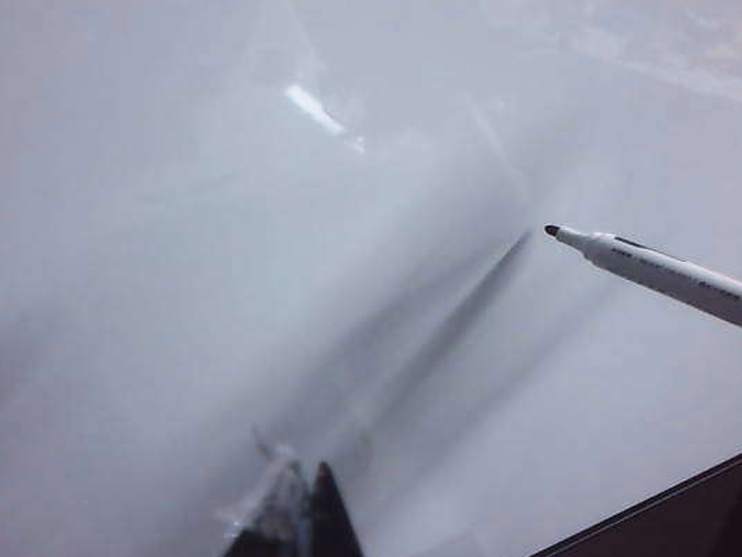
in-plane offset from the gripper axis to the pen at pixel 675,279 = right: 5 in; down: 2 in
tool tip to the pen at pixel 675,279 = 7 in
